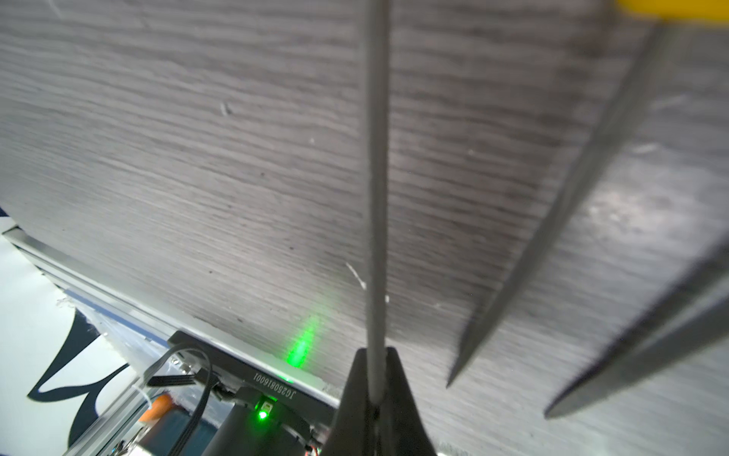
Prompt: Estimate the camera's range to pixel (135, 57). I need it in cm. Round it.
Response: 6 centimeters

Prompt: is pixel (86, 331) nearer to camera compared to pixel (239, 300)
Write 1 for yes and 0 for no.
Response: 0

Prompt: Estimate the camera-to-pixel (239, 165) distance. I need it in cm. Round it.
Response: 7 centimeters

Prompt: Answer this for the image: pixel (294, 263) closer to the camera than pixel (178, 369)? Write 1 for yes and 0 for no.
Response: 1

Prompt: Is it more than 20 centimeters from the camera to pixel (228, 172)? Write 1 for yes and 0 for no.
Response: 0

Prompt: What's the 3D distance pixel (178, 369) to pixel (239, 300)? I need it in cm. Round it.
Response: 13 centimeters

